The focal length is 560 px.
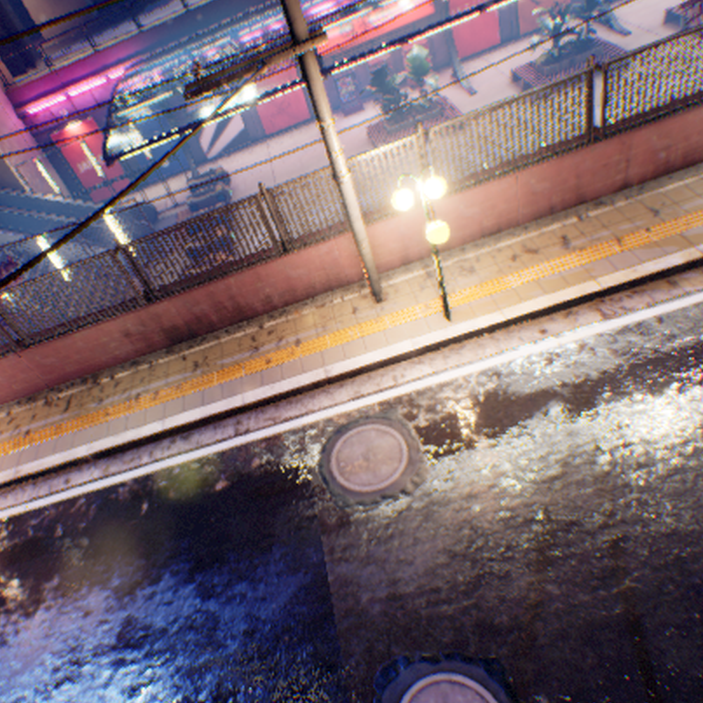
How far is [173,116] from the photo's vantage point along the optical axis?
27909 millimetres

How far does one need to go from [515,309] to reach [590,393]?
167cm

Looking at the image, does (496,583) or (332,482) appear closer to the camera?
(496,583)

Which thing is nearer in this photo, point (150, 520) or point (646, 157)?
point (150, 520)

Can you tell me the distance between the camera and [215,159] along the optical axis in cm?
3087

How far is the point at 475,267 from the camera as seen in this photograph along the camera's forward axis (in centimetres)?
945

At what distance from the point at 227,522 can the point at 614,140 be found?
320 inches

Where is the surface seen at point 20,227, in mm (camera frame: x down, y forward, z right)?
(-5781, 24286, -15498)

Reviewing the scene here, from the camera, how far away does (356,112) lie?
29930 millimetres

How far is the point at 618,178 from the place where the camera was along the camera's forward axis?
9616mm

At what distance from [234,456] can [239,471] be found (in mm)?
319

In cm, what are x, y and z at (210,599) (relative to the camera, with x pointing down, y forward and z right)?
(306, 673, -177)

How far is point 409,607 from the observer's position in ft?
20.2

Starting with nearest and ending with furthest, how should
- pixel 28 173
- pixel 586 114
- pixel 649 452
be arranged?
pixel 649 452 < pixel 586 114 < pixel 28 173

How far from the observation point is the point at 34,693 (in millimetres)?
6383

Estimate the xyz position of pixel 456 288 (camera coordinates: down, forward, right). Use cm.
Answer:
(-101, 922, 161)

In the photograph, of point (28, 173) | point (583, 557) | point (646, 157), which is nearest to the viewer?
point (583, 557)

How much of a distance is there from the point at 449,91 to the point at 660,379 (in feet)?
82.3

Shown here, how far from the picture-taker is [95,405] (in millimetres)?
9498

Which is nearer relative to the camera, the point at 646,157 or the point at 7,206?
the point at 646,157

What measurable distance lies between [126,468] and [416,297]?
5430 millimetres

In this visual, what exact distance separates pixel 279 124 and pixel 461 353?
1015 inches

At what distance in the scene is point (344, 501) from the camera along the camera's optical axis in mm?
7247
